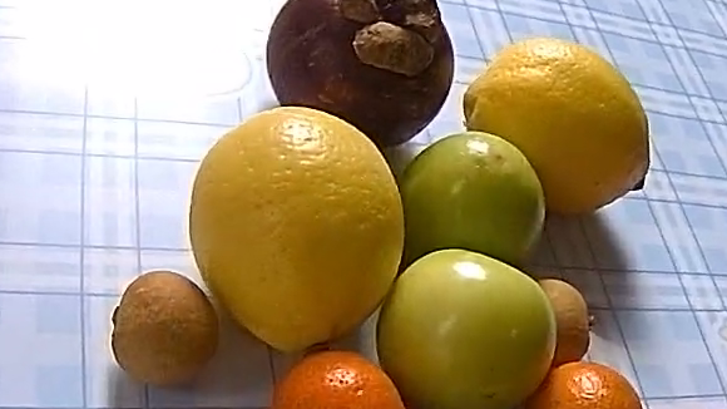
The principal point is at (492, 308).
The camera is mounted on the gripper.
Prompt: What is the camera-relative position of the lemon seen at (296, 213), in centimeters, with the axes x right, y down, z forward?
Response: (-4.0, -2.3, 21.8)

